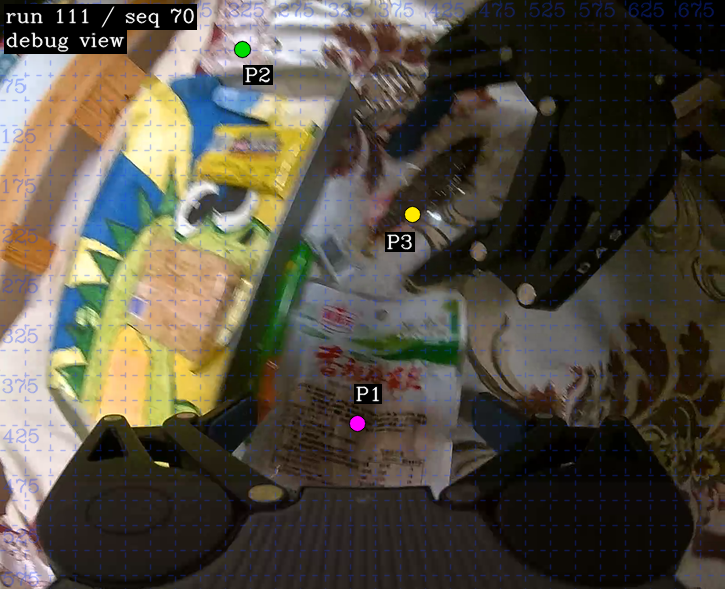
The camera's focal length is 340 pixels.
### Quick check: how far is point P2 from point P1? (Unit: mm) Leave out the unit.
372

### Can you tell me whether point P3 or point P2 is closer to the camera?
point P3

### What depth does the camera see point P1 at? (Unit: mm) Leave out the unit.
148

